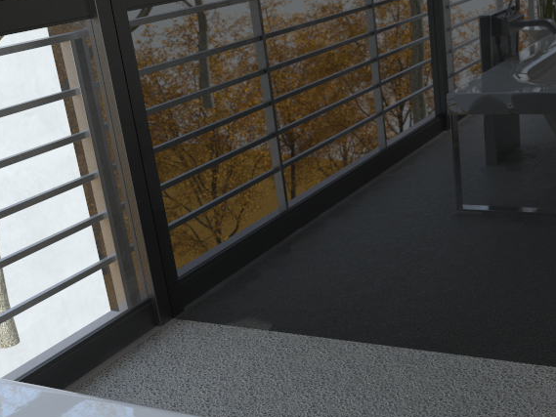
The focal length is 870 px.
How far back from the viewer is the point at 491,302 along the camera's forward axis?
7.50ft

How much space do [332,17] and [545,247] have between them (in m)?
0.81

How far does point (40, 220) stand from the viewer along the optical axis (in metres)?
4.29

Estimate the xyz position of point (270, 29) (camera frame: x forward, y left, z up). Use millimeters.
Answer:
(2378, 19, 481)

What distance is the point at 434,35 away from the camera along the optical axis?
2.14 meters

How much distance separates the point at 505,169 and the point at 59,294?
2.82m

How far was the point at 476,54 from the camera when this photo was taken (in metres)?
2.10

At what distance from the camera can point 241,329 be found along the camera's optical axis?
109 inches

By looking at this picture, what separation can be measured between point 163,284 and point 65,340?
3.39 meters

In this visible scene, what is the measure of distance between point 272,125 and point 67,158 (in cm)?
222

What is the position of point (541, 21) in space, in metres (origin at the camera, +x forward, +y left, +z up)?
(1.99, -0.61, 0.43)

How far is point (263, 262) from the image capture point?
8.69 feet

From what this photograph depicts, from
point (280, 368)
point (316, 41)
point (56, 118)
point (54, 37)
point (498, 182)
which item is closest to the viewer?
point (498, 182)

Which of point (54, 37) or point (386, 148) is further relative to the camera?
point (54, 37)

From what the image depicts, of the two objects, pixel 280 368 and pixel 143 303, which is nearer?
pixel 280 368

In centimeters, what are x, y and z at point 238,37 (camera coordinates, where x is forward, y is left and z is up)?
(244, 11, 47)

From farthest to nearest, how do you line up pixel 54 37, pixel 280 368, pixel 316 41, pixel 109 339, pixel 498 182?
1. pixel 54 37
2. pixel 109 339
3. pixel 280 368
4. pixel 316 41
5. pixel 498 182

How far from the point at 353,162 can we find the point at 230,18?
52 cm

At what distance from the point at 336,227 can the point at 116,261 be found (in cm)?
442

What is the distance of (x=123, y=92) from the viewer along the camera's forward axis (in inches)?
106

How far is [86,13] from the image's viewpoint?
2576 millimetres

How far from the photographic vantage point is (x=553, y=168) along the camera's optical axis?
2.08 metres

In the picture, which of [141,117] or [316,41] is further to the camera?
[141,117]
